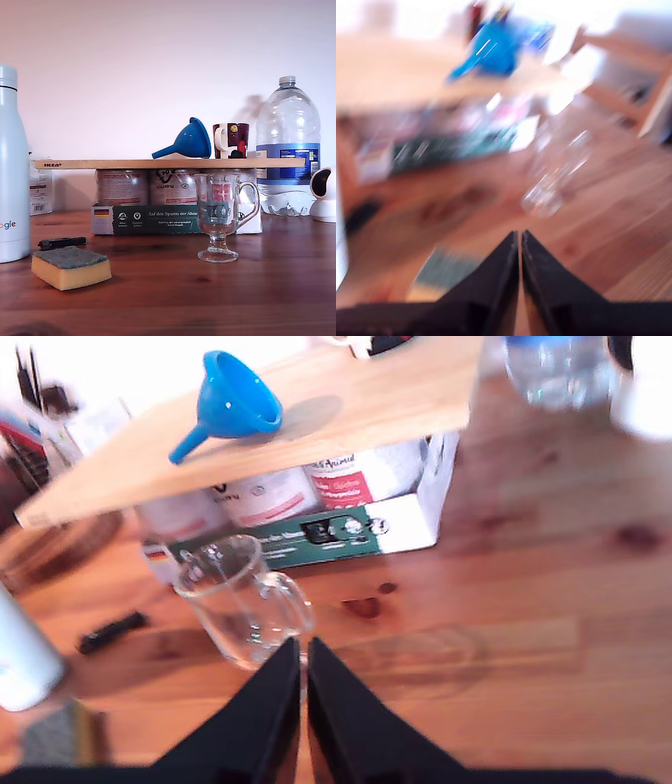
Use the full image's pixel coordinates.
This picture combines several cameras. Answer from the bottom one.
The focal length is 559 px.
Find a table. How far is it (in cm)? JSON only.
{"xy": [531, 584], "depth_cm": 40.0}
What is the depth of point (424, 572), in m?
0.462
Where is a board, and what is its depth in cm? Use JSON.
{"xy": [385, 392], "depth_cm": 43.7}
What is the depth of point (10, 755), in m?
0.489
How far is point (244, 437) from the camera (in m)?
0.467
